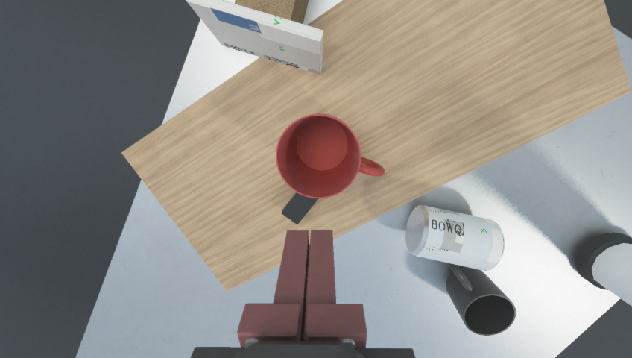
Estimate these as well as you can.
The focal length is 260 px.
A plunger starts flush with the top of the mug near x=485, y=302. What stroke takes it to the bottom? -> 65 mm
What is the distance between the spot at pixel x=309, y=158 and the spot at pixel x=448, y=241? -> 224 mm
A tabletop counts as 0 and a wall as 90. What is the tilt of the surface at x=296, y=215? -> 0 degrees
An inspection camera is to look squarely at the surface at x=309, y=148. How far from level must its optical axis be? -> 90 degrees
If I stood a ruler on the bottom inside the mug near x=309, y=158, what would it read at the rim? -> 99 mm
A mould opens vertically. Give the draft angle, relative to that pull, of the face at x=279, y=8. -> 90 degrees
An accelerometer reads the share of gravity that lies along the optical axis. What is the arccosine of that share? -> 16 degrees
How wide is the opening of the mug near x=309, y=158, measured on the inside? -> 95 mm
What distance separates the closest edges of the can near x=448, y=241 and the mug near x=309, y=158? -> 84 mm
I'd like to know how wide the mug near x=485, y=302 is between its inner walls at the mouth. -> 68 mm
